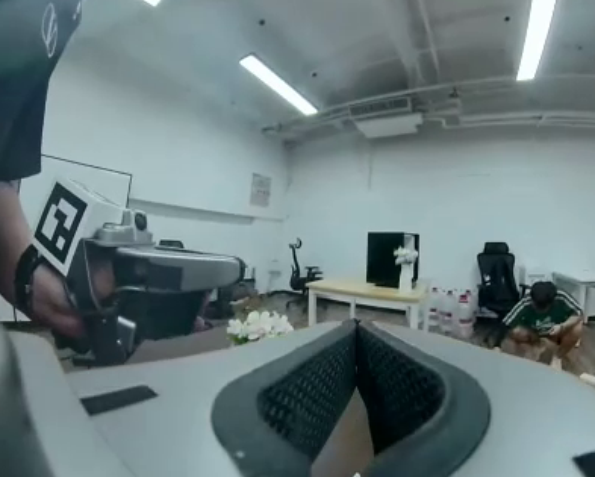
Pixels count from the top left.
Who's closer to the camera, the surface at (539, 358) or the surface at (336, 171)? surface at (539, 358)
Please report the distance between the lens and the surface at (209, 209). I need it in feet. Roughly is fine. 11
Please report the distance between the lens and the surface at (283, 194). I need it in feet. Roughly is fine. 15
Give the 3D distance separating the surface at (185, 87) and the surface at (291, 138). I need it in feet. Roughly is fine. 7
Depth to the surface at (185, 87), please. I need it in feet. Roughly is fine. 9
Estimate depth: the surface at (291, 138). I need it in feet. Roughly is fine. 15
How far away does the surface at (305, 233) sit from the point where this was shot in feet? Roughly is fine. 14
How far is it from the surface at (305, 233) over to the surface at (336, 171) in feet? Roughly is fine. 4
